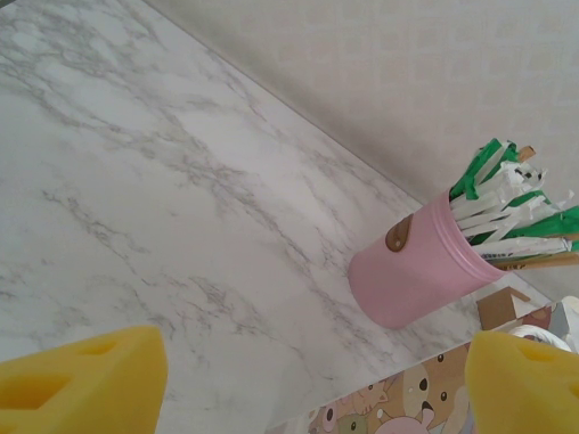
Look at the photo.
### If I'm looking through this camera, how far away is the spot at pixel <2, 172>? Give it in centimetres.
36.3 centimetres.

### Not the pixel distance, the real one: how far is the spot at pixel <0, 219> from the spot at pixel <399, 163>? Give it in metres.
0.542 metres.

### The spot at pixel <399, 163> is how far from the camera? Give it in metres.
0.704 metres.

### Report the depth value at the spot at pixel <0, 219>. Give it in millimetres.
344 millimetres.

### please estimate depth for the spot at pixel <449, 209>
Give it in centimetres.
42.5 centimetres.

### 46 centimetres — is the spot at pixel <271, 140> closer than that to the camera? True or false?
False.

